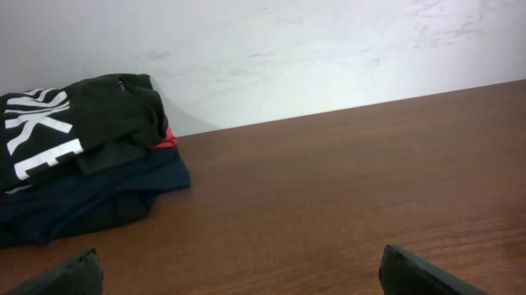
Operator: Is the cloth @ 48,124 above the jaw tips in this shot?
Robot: yes
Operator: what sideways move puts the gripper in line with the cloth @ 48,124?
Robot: 10.1 inches to the left
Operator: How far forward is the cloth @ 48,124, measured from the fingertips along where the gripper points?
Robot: 11.2 inches
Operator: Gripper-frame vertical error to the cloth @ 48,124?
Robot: 2.0 inches down
